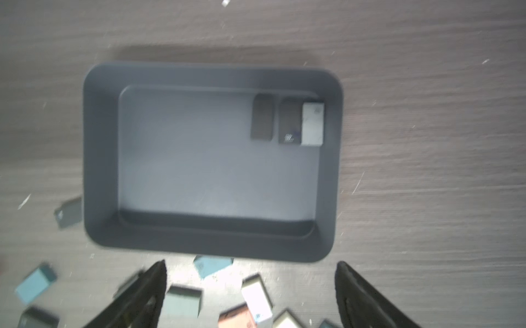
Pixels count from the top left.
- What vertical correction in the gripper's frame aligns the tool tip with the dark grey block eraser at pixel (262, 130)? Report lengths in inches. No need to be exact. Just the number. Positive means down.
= -1
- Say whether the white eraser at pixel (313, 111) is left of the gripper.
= no
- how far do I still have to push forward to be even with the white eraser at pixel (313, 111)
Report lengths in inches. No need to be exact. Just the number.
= 6
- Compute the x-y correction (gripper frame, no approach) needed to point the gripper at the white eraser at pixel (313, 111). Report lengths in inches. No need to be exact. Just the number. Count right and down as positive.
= 3, -2
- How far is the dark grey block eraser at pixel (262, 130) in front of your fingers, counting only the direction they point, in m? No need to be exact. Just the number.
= 0.15
